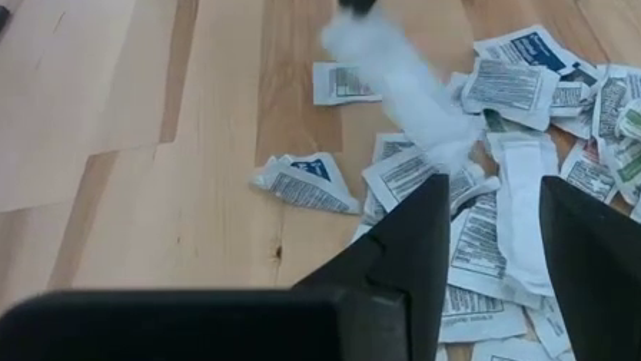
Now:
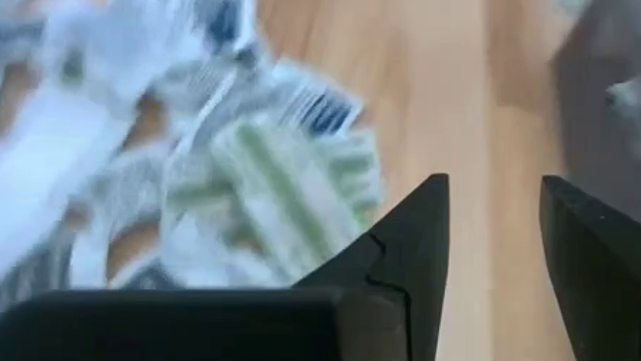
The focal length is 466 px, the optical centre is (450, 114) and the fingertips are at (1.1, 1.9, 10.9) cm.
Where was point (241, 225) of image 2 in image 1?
out of view
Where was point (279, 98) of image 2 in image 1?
[627, 88]
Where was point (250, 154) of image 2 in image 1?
out of view
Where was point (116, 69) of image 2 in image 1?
[523, 112]
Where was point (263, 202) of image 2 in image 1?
out of view
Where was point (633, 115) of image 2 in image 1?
out of view
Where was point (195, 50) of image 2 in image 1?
[552, 81]
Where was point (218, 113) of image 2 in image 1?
[603, 113]
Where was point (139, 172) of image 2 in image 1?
[580, 171]
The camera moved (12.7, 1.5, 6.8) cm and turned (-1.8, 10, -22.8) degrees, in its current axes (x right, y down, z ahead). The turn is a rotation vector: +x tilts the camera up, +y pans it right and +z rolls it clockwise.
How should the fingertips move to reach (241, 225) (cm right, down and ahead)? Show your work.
Same point in image 1: out of view, so can't triangulate
Depth ≈ 17.2 cm
Right of the camera = (x - centre x) × depth / focal length = (241 - 450) × 17.2 / 466 = -7.7 cm
Down from the camera = (y - centre y) × depth / focal length = (225 - 114) × 17.2 / 466 = 4.1 cm
Offset = (right, down, depth) - fingertips = (-7.7, 4.1, 17.2) - (1.1, 1.9, 10.9) = (-8.8, 2.2, 6.3) cm
Between the fingers? no
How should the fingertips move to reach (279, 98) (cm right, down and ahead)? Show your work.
Same point in image 1: (627, 88)
Lens distortion: small
With the camera's turn undone = (627, 88) rotated by (1.8, -10, 22.8) degrees = (540, 127)
Shift in x = 540 - 279 = 261 px
Pixels from centre = 540 - 450 = 90 px
Depth = (focal length × move right - pixels from centre × move ahead) / shift = (466 × 12.7 - 90 × 6.8) / 261 = (5918.2 - 612) / 261 = 5306.2 / 261 = 20.3 cm
Right of the camera = (x - centre x) × depth / focal length = (279 - 450) × 20.3 / 466 = -7.4 cm
Down from the camera = (y - centre y) × depth / focal length = (98 - 114) × 20.3 / 466 = -0.7 cm
Offset = (right, down, depth) - fingertips = (-7.4, -0.7, 20.3) - (1.1, 1.9, 10.9) = (-8.5, -2.6, 9.4) cm
Between the fingers? no
